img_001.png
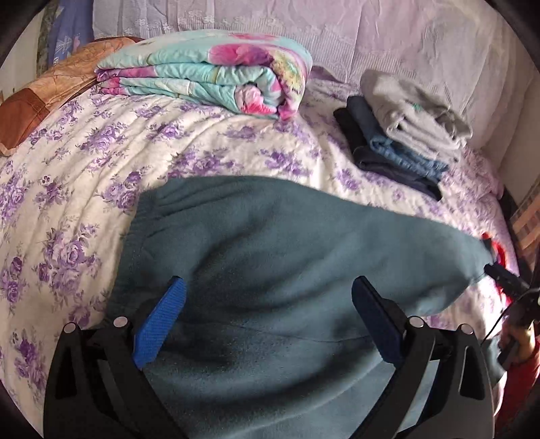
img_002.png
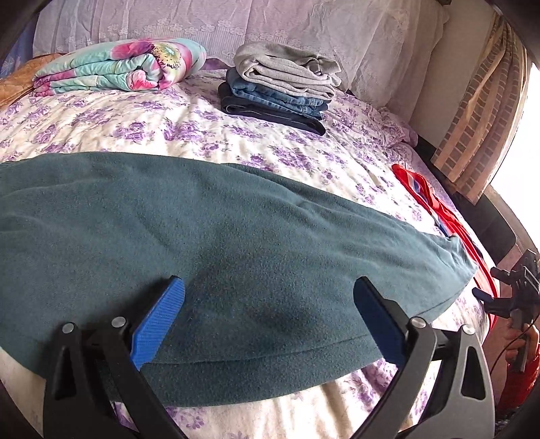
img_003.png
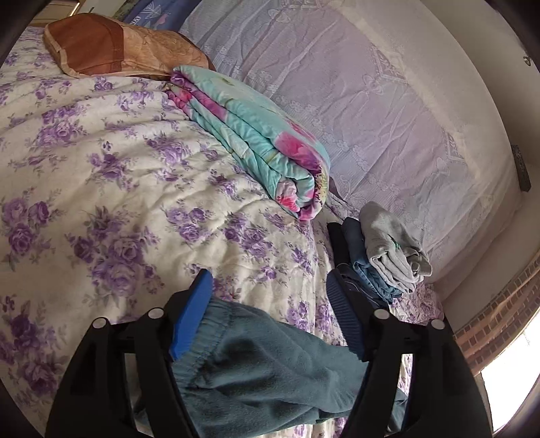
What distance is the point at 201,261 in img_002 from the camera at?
About 4.5 inches.
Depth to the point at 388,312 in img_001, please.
Somewhere near 2.9 inches.
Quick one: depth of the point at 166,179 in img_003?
The point at 166,179 in img_003 sits about 8.0 inches away.
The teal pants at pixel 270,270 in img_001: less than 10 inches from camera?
Yep
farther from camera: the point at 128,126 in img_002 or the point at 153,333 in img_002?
That's the point at 128,126 in img_002.
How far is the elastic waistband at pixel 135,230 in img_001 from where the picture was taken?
Maybe 5.3 inches.
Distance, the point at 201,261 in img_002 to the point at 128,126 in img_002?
Around 7.4 inches.
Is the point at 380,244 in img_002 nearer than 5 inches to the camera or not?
Nope
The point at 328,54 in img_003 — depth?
Approximately 21.4 inches.
